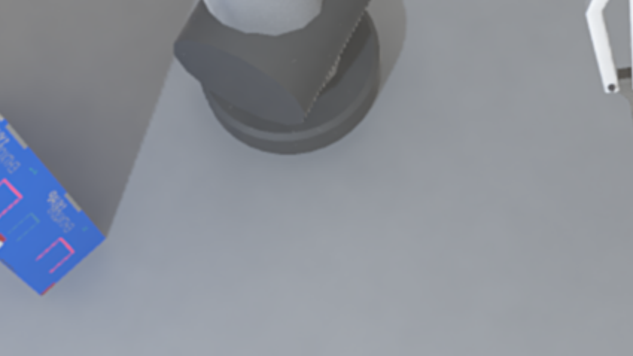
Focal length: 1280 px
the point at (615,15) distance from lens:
93.0 cm
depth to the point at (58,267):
88.5 cm
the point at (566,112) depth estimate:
90.9 cm
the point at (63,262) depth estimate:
88.5 cm
